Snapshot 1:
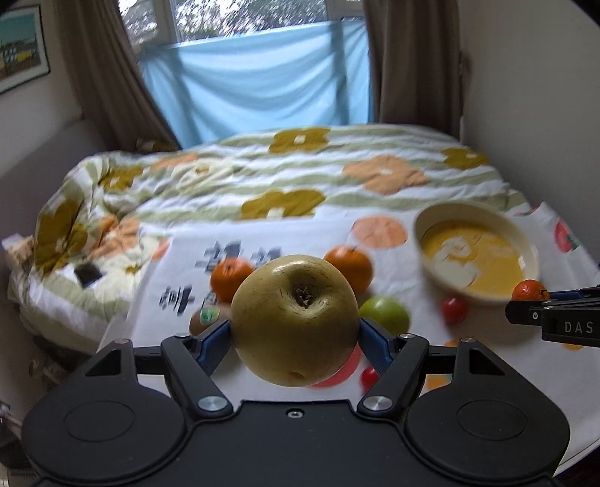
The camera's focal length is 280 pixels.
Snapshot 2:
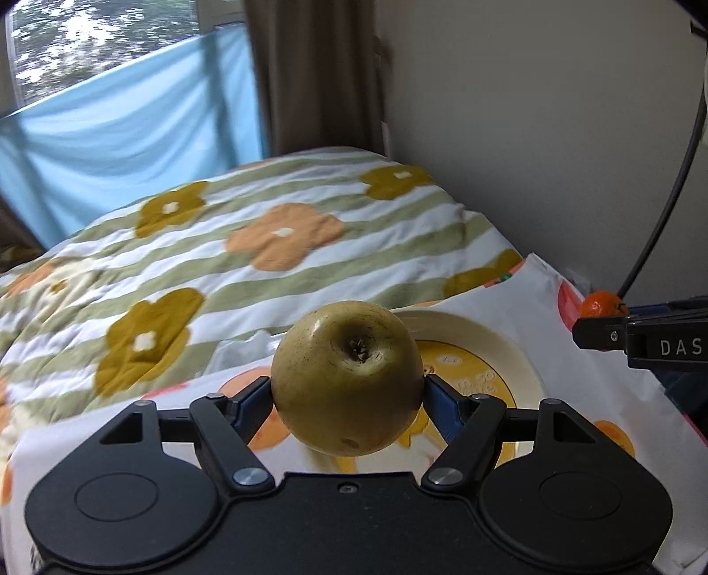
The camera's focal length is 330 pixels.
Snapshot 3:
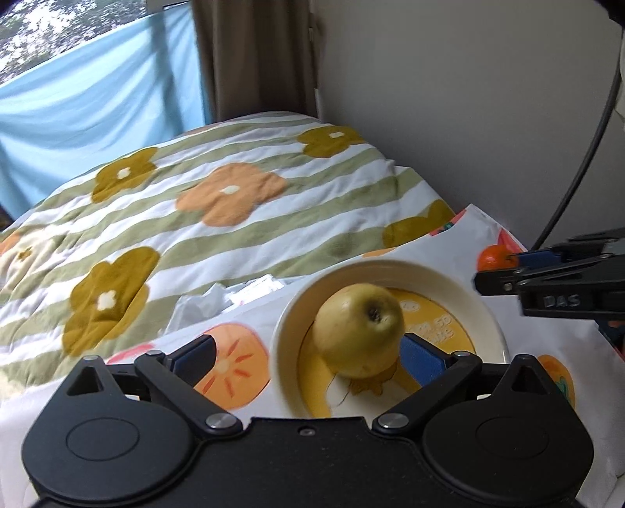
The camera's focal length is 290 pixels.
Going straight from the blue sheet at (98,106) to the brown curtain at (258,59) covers 76.5 cm.
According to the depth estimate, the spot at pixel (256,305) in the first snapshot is 11.9 cm from the camera.
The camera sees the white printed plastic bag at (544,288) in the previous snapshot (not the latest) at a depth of 33.6 cm.
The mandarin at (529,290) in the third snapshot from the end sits 15.8 cm from the camera.
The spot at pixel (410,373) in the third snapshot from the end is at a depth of 7.4 cm.
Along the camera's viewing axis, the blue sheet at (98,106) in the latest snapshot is 89.9 cm out.
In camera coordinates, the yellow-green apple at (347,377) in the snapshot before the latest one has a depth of 11.4 cm.
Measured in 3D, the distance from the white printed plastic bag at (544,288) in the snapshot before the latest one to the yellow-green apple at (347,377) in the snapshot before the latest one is 32.4 cm.
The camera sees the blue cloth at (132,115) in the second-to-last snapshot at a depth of 97.7 cm.
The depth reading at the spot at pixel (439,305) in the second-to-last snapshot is 35.3 cm.
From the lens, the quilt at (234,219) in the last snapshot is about 65.4 cm away.
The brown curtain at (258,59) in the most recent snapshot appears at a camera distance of 102.7 cm.
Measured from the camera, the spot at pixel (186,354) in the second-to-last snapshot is 52.2 cm away.
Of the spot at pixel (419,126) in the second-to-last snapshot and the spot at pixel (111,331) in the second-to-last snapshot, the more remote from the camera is the spot at pixel (419,126) in the second-to-last snapshot.
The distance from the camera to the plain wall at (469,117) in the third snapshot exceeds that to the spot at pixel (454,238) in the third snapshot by 31.7 cm.
